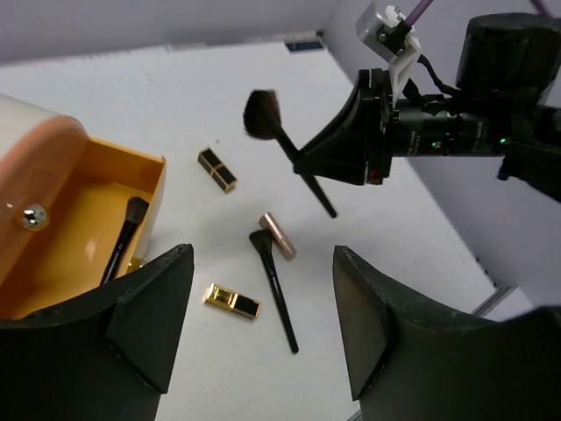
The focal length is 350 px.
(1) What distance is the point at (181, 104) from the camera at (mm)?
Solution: 612 mm
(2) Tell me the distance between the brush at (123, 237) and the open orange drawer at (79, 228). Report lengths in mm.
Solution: 47 mm
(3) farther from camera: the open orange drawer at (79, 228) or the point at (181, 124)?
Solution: the point at (181, 124)
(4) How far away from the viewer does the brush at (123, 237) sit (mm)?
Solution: 376 mm
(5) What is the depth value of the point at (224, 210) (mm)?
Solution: 553 mm
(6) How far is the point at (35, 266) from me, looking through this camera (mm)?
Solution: 340 mm
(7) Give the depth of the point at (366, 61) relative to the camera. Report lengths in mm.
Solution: 818 mm
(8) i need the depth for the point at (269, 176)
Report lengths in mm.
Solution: 611 mm
